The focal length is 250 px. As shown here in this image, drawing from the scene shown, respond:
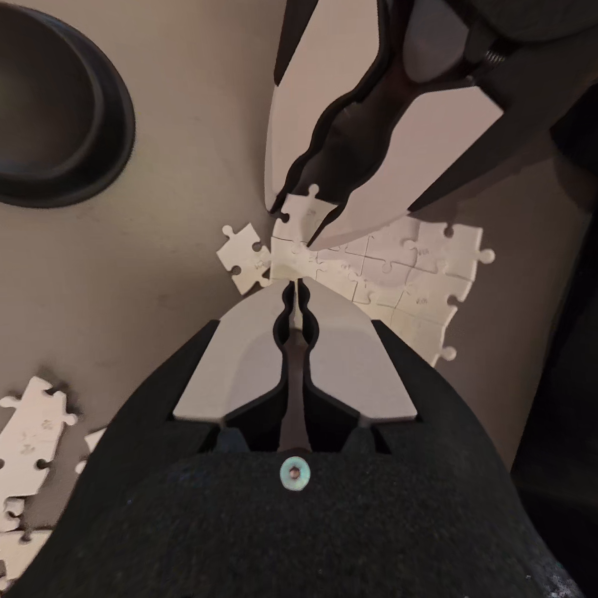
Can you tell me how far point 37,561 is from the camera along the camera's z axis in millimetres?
42

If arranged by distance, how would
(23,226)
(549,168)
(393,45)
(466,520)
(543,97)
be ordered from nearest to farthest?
1. (466,520)
2. (543,97)
3. (393,45)
4. (23,226)
5. (549,168)

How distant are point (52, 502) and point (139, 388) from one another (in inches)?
5.42

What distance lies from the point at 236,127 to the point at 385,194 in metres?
0.095

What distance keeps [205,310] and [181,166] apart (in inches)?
3.16

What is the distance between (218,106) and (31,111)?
8.3cm

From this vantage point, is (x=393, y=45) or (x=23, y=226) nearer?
(x=393, y=45)

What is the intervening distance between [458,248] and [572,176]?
15.3 centimetres

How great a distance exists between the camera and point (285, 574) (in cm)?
3.8

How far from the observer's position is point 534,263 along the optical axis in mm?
187

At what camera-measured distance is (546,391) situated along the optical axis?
0.615 ft

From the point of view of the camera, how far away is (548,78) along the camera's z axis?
7.3cm

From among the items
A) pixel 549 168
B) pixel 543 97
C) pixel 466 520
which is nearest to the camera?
pixel 466 520

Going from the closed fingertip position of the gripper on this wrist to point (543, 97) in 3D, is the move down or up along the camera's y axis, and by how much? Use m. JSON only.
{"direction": "up", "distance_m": 0.051}

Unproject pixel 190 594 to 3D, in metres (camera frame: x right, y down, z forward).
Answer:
(-0.016, 0.043, 0.036)

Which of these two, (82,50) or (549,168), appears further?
(549,168)

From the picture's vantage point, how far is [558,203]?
18.7 cm

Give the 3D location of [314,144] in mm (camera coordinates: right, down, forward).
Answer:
(7, -67, 109)

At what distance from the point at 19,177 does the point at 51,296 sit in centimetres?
5.6

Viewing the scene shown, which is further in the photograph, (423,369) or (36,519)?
(36,519)

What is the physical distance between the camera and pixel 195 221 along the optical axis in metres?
0.140

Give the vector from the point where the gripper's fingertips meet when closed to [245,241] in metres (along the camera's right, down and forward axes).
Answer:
(-0.029, -0.023, 0.001)

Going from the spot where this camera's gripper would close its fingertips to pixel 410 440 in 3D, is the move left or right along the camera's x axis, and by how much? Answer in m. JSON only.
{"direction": "right", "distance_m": 0.027}

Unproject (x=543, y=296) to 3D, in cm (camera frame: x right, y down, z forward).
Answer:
(18.5, -0.2, 19.0)

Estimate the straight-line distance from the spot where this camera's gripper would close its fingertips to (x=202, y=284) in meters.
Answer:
0.054

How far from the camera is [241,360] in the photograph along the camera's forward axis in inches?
3.09

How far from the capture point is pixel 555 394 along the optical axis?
18.1cm
